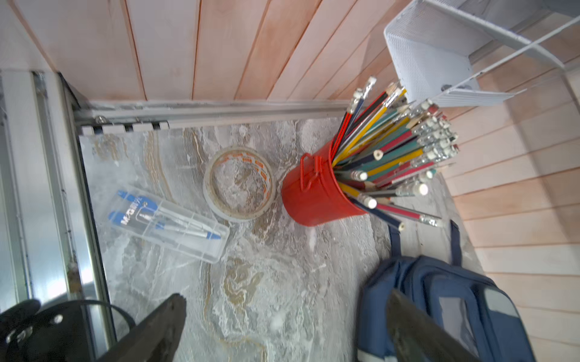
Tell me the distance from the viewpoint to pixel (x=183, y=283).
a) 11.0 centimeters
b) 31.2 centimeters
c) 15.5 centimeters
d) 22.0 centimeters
d) 22.0 centimeters
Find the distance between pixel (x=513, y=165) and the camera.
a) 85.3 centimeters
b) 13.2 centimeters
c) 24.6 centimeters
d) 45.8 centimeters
d) 45.8 centimeters
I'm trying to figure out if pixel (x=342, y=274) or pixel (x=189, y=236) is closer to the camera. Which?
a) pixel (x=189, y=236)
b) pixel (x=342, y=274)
a) pixel (x=189, y=236)
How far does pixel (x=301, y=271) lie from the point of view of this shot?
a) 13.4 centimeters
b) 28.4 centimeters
b) 28.4 centimeters
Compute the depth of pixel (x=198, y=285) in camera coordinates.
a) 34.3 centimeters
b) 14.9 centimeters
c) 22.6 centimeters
c) 22.6 centimeters
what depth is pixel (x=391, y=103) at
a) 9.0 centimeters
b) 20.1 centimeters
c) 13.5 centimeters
b) 20.1 centimeters
